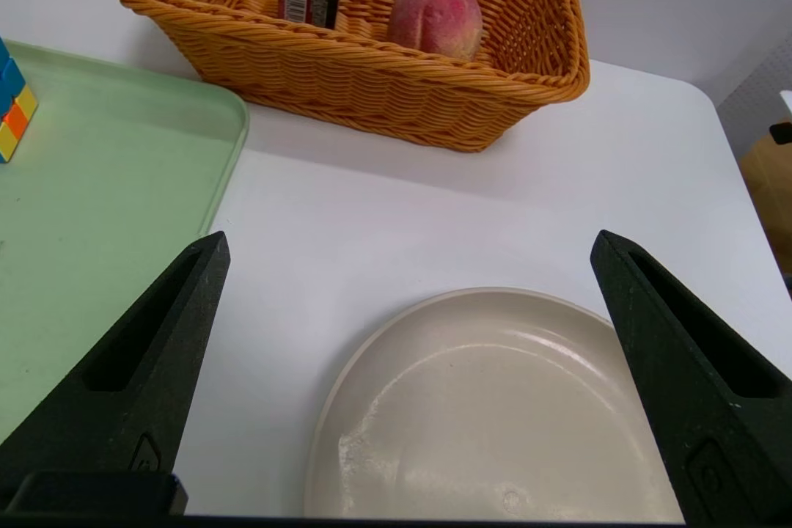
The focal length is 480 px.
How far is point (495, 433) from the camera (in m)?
0.25
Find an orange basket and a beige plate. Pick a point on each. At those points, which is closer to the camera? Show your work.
Orange basket: at (336, 75), depth ~ 30.9 cm
Beige plate: at (482, 422), depth ~ 25.0 cm
Depths: 25.0 < 30.9
Answer: beige plate
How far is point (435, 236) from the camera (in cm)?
32.4
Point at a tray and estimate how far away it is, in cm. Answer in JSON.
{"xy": [39, 237], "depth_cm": 27.4}
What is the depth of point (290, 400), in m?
0.25
